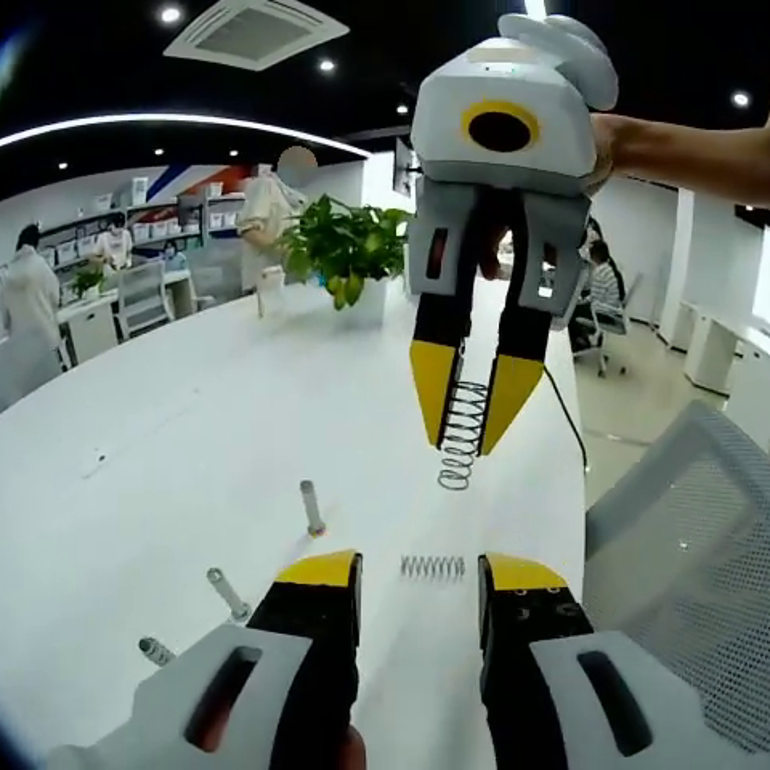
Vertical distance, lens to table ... 24.6 centimeters.
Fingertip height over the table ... 14.0 centimeters.
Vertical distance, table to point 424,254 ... 23.6 centimeters.
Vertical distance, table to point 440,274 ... 22.7 centimeters.
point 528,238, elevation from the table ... 24.9 centimeters.
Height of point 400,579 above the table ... 0.0 centimeters.
